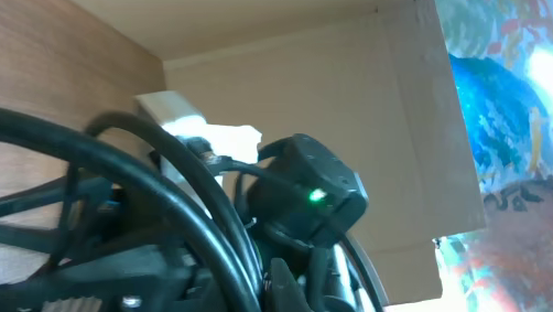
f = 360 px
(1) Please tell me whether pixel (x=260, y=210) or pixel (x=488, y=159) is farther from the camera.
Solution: Pixel (x=488, y=159) sits farther back.
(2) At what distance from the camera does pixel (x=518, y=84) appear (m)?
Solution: Roughly 2.24 meters from the viewpoint.
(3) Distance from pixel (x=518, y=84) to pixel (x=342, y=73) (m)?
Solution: Best guess: 1.81 meters.
